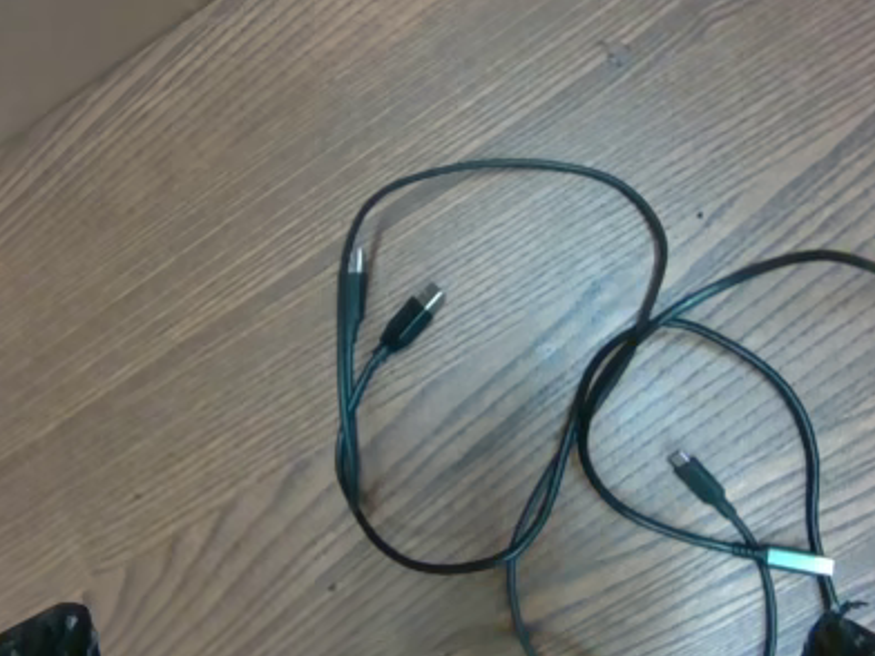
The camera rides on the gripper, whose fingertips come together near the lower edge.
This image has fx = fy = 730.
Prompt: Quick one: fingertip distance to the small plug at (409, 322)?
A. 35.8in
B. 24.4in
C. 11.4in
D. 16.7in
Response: C.

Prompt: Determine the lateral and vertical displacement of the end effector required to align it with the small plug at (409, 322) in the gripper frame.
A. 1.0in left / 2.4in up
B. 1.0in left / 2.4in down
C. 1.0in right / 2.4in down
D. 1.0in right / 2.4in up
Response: B.

